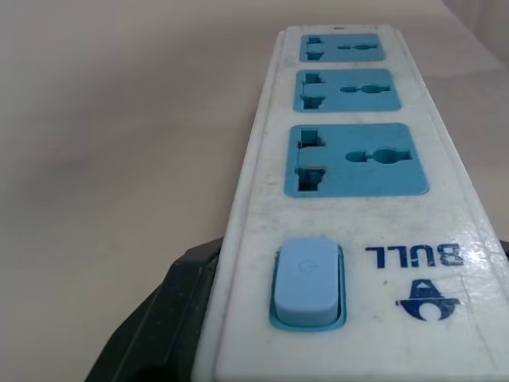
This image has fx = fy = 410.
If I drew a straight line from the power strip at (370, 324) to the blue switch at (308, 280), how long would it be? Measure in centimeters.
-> 1.2 centimeters.
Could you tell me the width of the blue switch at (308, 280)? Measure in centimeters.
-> 1.1 centimeters.
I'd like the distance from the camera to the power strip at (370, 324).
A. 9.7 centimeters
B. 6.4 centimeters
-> B. 6.4 centimeters
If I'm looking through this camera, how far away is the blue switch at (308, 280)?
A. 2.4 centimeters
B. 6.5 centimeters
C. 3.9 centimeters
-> B. 6.5 centimeters
